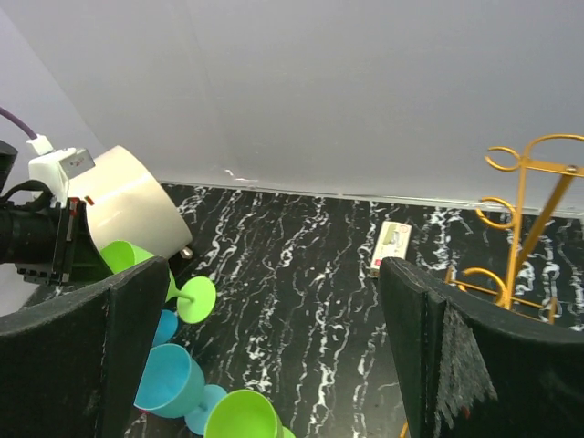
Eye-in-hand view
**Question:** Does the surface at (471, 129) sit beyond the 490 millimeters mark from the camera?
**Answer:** yes

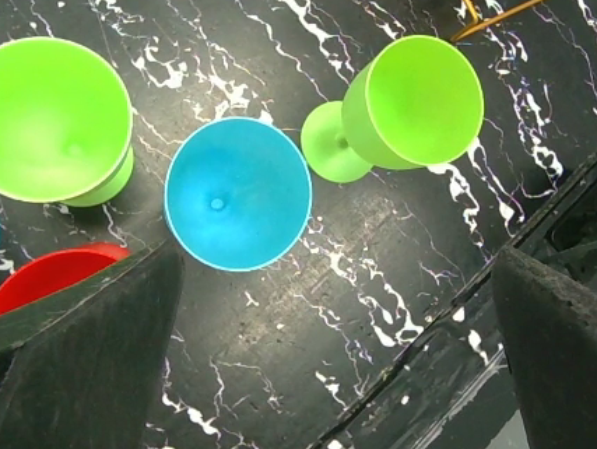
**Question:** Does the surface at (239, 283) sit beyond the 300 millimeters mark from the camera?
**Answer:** yes

